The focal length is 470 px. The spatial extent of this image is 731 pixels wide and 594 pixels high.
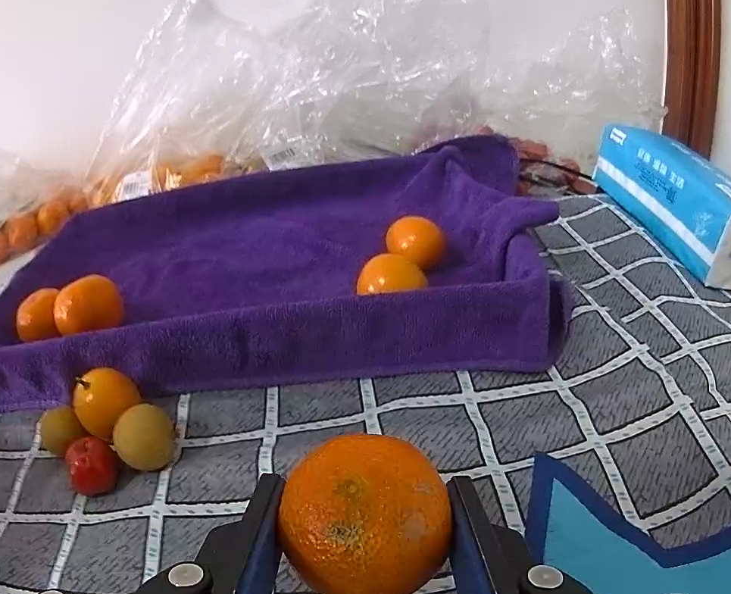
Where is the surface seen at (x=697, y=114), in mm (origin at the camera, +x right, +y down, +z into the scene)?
(422, -257, 460)

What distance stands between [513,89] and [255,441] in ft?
1.46

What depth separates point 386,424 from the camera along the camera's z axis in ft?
0.58

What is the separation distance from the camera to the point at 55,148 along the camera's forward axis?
0.48 m

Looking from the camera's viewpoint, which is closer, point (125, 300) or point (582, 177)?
point (125, 300)

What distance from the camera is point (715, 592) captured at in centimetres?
9.6

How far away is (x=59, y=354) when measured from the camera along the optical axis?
0.19 meters

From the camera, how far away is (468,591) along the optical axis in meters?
0.07

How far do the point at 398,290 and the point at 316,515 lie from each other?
0.14 meters

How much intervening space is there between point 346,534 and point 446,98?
36.2 cm

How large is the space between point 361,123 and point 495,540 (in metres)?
0.37

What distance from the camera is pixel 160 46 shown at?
38.3 centimetres

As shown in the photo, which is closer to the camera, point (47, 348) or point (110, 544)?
point (110, 544)

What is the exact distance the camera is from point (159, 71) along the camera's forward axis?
40.2cm

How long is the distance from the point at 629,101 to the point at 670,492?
0.42 metres

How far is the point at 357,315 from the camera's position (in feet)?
0.64

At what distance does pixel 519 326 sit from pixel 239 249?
20.4 cm

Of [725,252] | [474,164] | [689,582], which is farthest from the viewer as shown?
[474,164]

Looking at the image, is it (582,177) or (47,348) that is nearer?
(47,348)

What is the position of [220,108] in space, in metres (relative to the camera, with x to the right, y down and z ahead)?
(-0.143, -0.193, 0.428)

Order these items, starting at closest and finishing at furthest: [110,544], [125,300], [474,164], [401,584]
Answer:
[401,584], [110,544], [125,300], [474,164]

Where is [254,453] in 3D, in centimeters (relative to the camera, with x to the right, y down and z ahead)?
(-4.3, 6.0, 17.0)

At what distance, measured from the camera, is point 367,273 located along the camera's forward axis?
225mm
